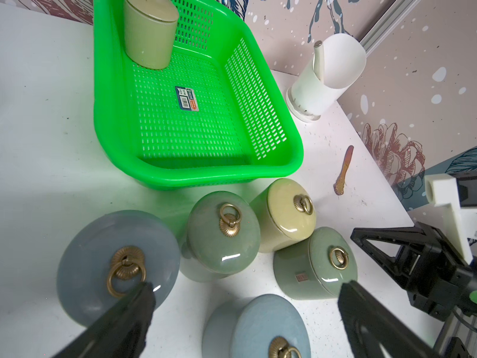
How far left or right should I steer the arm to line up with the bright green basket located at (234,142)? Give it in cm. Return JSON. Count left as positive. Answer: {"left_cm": 2.5}
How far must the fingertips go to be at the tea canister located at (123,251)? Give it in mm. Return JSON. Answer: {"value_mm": 104}
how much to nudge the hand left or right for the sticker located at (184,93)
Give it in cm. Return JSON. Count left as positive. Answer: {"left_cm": 11.8}
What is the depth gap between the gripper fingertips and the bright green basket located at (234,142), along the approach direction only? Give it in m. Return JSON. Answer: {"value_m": 0.304}
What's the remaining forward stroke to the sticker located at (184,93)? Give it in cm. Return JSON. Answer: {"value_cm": 34.0}
